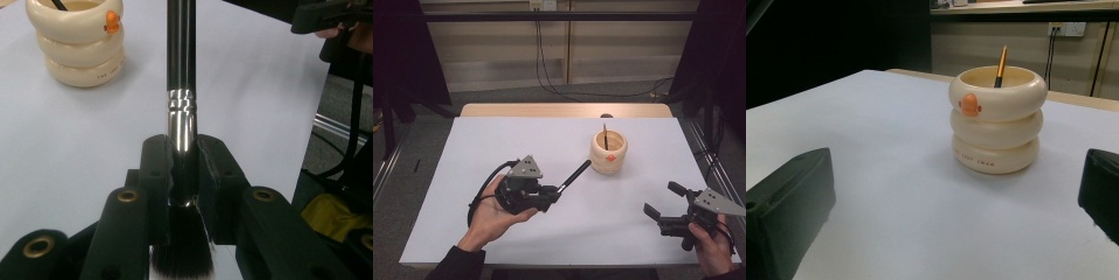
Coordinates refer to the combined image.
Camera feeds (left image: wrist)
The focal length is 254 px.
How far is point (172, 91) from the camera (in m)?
0.085
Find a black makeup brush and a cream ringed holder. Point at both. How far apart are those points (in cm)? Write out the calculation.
Black makeup brush: at (181, 64), depth ≈ 8.4 cm
Cream ringed holder: at (76, 40), depth ≈ 26.3 cm
Offset in the image plane ≈ 12.2 cm
Depth offset = 26.3 − 8.4 = 17.9 cm
Total distance = √(offset in the image plane² + depth offset²) = √(12.2² + 17.9²) = 21.7 cm
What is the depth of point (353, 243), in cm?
5.7
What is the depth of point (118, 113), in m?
0.307
